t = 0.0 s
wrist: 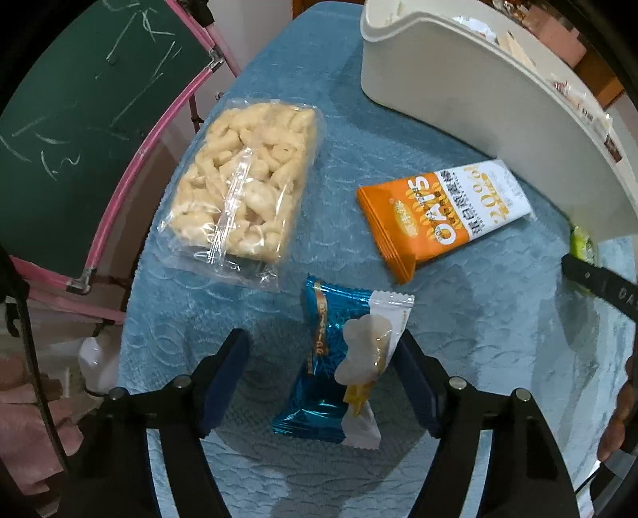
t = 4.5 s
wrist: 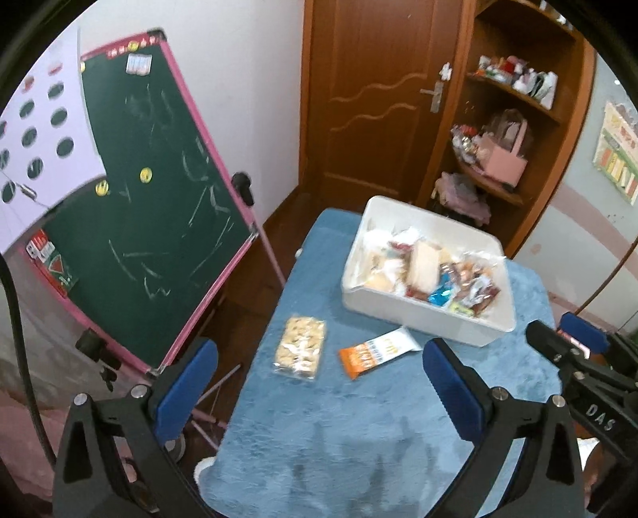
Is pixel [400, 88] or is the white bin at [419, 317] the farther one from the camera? pixel [400, 88]
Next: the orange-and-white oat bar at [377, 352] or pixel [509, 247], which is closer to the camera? the orange-and-white oat bar at [377, 352]
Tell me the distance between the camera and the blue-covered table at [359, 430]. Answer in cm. around 29.3 cm
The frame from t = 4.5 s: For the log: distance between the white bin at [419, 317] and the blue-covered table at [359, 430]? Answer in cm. around 19.9 cm
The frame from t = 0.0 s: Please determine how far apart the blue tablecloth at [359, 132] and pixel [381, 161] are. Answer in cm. around 2.6 cm
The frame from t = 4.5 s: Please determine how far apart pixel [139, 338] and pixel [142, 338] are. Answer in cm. around 0.7 cm
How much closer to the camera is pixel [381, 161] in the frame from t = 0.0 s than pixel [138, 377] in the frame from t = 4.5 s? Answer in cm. 24.9 cm
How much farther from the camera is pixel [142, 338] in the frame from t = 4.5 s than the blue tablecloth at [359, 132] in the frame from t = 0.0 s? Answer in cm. 27.9 cm
